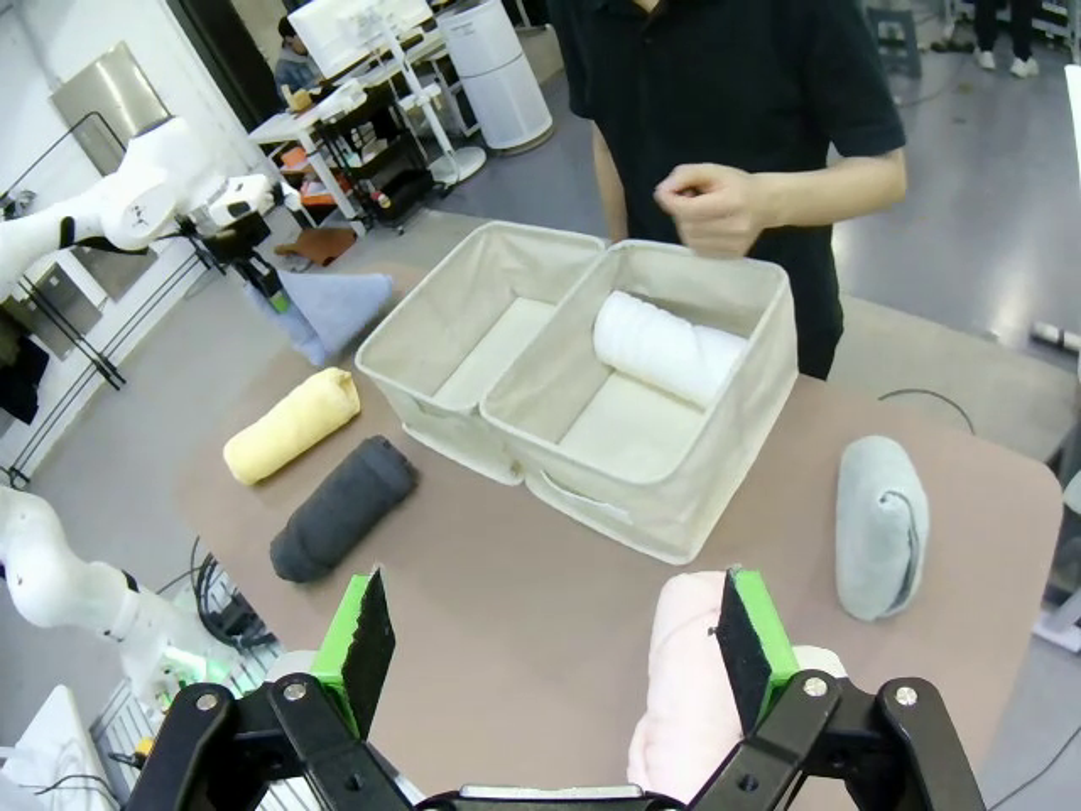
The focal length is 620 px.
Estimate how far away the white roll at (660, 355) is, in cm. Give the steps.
Physical span ≈ 8.1 cm
Edges: (648, 384), (677, 317)
Span in the image = √((677 - 648)² + (384 - 317)²) = 73 px
Distance = focal length · physical span / span in the image = 620 · 8.1 / 73 = 68.8 cm
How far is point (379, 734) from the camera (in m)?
0.567
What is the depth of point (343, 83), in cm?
272.5
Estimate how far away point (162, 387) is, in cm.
303.8
